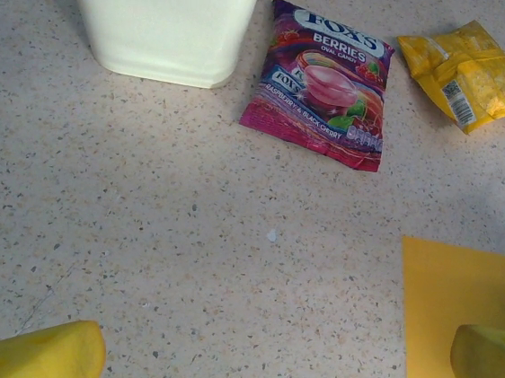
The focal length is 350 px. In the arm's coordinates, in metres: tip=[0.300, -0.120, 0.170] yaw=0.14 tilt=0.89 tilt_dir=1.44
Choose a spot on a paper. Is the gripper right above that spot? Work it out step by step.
Paper: pixel (457, 286)
Going straight down, the gripper lands at: (203, 347)
Offset right in the image ≈ 0.221 m
Offset up in the image ≈ 0.053 m
Image right, in the arm's axes = (cos(yaw), sin(yaw)) = (cos(0.14), sin(0.14)) = (0.990, 0.140)
Image up, in the arm's axes = (-sin(yaw), cos(yaw)) = (-0.140, 0.990)
Move = offset right × image right + offset up × image up = 0.221 × (0.990, 0.140) + 0.053 × (-0.140, 0.990) = (0.211, 0.083) m
New position = tip + move = (0.300, -0.120) + (0.211, 0.083) = (0.511, -0.037) m
Distance to move = √(0.211² + 0.083²) = 0.227 m
Lined up (within 0.02 m)? 0.227 ≥ 0.02, so no
